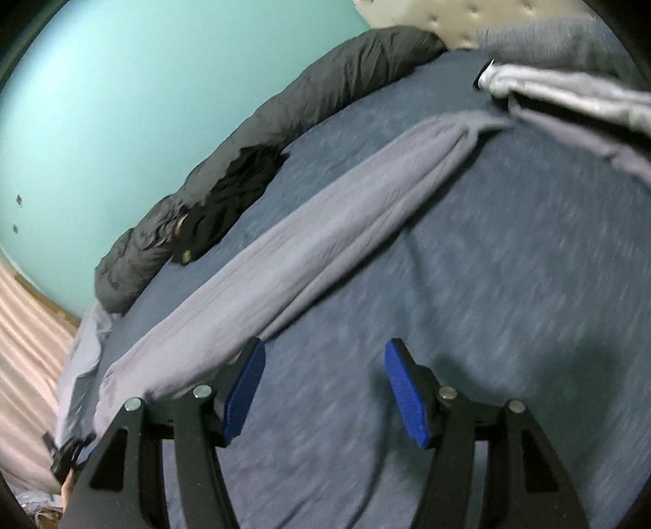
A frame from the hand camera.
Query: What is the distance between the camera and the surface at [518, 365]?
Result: Its depth is about 0.114 m.
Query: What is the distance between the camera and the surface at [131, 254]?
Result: Its depth is about 0.768 m.
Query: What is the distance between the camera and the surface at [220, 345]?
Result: Its depth is about 0.259 m.
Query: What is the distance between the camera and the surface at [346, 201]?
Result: Its depth is about 0.306 m.
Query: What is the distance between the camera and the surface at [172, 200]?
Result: Its depth is about 0.746 m.
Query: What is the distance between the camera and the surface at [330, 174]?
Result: Its depth is about 0.426 m.
